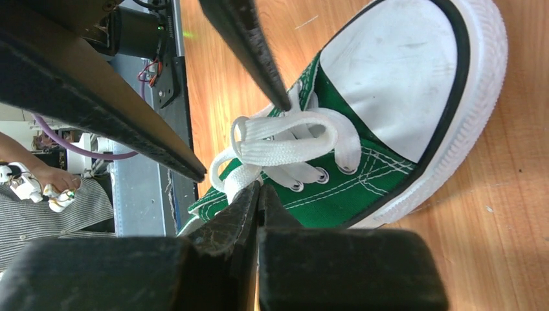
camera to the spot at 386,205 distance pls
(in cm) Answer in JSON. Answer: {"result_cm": 13.0}
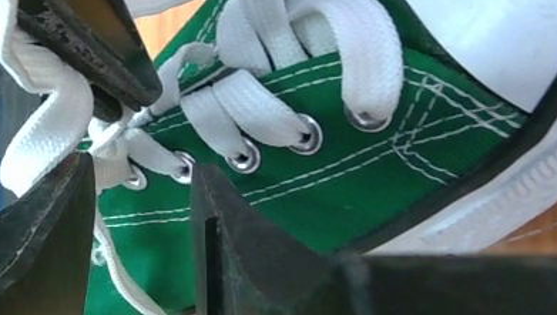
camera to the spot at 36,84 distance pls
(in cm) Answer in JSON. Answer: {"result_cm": 11.5}
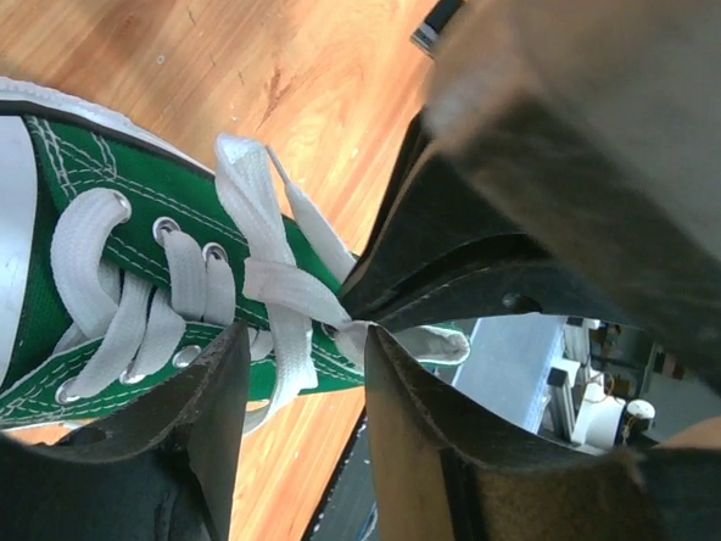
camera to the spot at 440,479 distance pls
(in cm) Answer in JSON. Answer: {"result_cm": 6.4}
